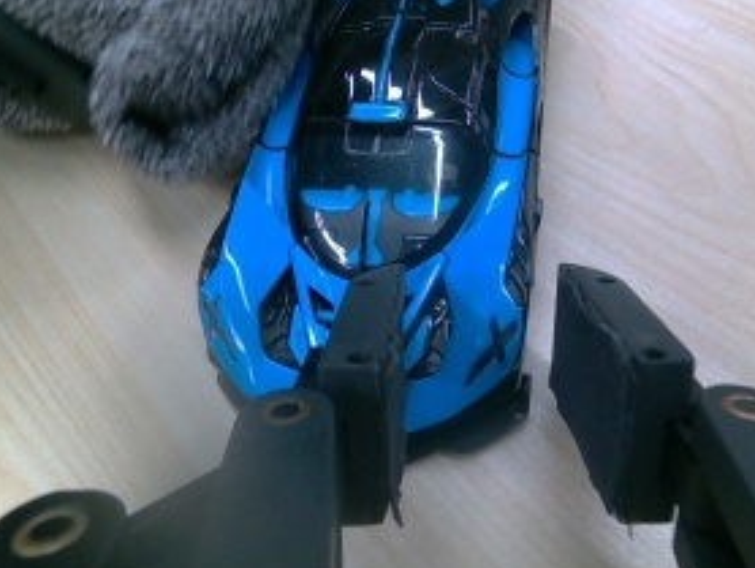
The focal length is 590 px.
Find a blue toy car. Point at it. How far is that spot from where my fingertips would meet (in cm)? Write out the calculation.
Where the fingertips would meet: at (474, 313), depth: about 11.2 cm
Blue toy car: at (392, 178), depth: about 12.2 cm
Ahead = object depth - fingertip depth = 12.2 - 11.2 = 1.0 cm
Right of the fingertips: about -1.6 cm
Down from the fingertips: about -2.7 cm
Distance = sqrt(ahead^2 + right^2 + down^2) = sqrt(1.0^2 + (-1.6)^2 + (-2.7)^2) = 3.3 cm
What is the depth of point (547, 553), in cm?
11.0
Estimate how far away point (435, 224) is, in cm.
11.8
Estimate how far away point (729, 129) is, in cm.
14.8
